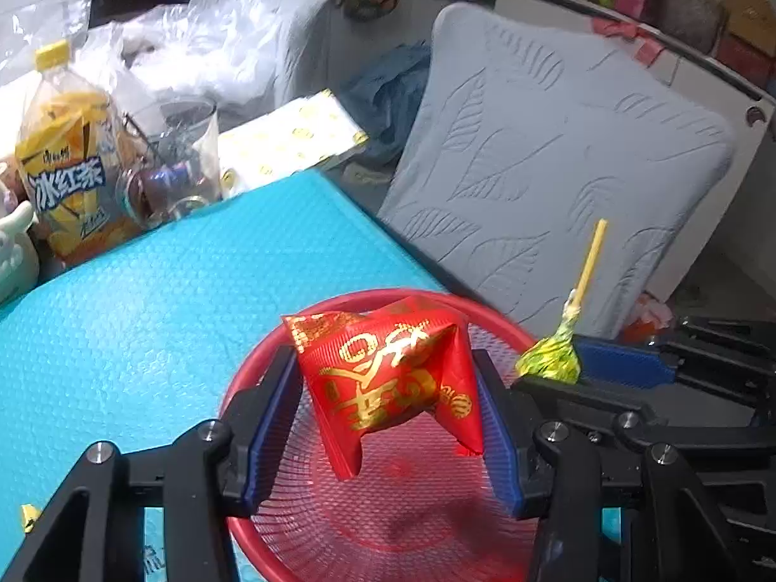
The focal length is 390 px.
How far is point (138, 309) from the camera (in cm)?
24.3
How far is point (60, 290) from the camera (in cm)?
23.2
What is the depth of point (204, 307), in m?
0.26
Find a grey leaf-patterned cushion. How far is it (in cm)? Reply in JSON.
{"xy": [540, 131], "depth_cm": 46.6}
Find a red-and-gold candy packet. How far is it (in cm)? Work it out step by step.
Pixel: (399, 360)
Opposite edges: (311, 398), (474, 372)
Size in pixels = √((474 - 311)² + (398 - 372)²) = 165 px
Real size ≈ 4.4 cm
Depth = focal length × real size / size in pixels = 390 × 4.4 / 165 = 10.4 cm
